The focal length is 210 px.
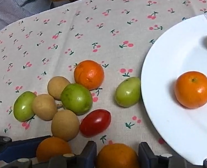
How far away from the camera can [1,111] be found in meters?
0.262

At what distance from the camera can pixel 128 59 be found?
24.3 cm

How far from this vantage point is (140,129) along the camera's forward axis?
0.598 ft

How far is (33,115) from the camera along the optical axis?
22.7cm

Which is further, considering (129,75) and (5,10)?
(5,10)

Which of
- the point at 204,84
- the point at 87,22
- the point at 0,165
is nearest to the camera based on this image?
the point at 204,84

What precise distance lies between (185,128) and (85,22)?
0.233m

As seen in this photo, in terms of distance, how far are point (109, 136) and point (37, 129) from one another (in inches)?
3.38

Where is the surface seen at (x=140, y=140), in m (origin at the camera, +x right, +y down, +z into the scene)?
(0.032, 0.050, 0.175)

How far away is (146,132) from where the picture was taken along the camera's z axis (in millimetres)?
178

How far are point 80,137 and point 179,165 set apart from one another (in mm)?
126

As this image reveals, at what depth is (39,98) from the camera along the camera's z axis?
215 mm

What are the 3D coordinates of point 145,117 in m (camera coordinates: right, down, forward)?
(0.039, 0.031, 0.188)

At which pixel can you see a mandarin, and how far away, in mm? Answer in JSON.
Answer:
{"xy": [89, 74], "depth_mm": 216}

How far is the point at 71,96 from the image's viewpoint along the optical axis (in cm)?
20.1

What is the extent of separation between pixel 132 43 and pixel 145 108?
11.0 cm

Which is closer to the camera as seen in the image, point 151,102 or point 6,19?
point 151,102

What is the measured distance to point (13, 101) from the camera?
264 mm
